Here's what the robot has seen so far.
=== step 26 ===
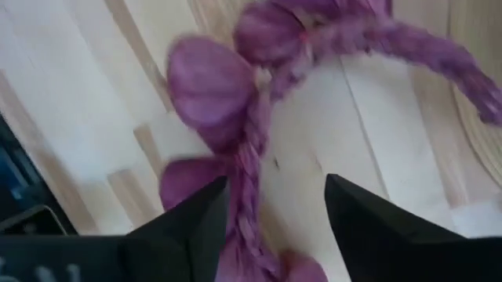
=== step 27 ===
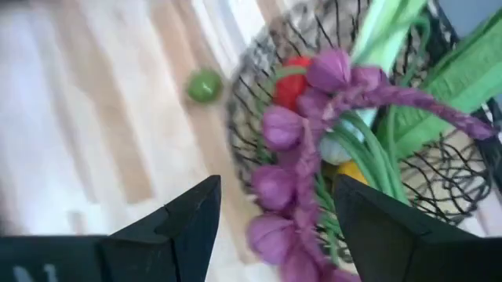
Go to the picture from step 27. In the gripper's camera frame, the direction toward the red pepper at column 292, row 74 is up.
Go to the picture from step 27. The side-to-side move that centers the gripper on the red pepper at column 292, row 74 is 0.04 metres right.
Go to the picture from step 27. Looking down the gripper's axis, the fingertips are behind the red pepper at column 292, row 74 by 0.23 metres.
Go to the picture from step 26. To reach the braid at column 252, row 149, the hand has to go left.
